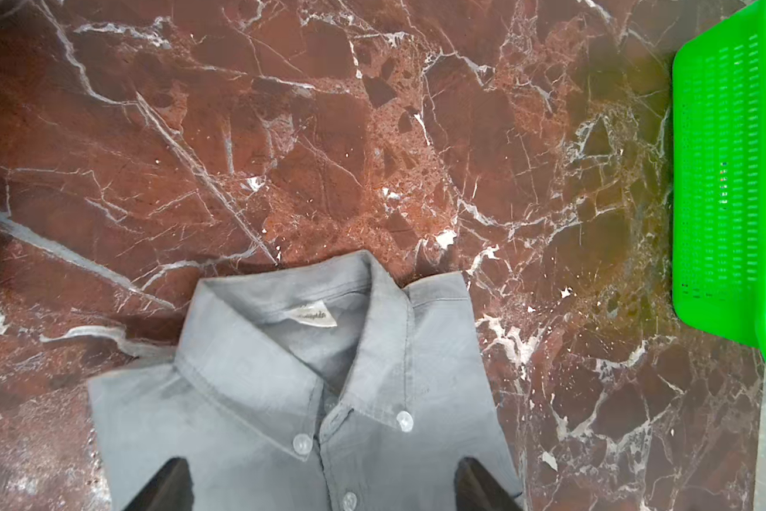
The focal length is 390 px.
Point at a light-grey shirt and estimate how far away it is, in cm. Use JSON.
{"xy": [321, 425], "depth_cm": 25.6}
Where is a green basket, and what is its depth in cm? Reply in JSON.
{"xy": [750, 164], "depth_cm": 37.8}
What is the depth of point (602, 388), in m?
0.423
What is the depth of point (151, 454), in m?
0.233
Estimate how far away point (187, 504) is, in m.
0.093
